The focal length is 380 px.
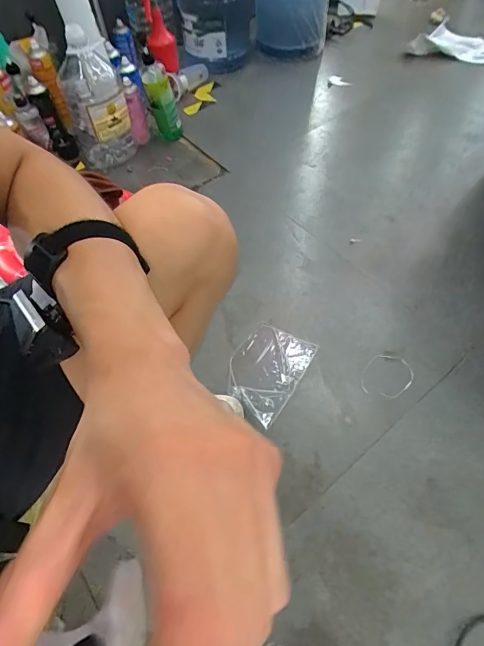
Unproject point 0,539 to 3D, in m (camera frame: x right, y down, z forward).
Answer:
(-0.254, 0.228, 0.403)

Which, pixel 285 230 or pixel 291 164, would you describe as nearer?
pixel 285 230

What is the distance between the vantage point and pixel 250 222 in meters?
1.038

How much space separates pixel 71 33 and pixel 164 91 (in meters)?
0.262

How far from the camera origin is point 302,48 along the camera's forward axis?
4.928ft

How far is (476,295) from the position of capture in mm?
875

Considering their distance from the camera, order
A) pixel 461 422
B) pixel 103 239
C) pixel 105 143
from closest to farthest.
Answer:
pixel 103 239 → pixel 461 422 → pixel 105 143

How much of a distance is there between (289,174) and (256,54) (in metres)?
0.491

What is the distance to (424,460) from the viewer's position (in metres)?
0.680

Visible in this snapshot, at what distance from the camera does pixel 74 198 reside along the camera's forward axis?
293 mm

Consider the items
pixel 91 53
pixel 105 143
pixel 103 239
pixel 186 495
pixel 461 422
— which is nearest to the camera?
pixel 186 495

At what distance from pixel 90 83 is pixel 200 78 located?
1.870 ft

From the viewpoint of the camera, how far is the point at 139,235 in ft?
1.094

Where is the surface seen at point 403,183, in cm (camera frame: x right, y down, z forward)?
(46.9, -40.5, 110.9)

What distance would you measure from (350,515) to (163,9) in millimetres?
1563

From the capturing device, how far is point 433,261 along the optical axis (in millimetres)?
933

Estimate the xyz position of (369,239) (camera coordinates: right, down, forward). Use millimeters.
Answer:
(333, -219, 1000)

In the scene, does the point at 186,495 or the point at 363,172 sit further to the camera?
the point at 363,172

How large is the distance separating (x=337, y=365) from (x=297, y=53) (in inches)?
51.62

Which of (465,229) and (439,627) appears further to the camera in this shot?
(465,229)

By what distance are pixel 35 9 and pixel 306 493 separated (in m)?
1.482

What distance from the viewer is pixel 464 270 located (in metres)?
0.920

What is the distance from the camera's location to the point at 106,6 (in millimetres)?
1277
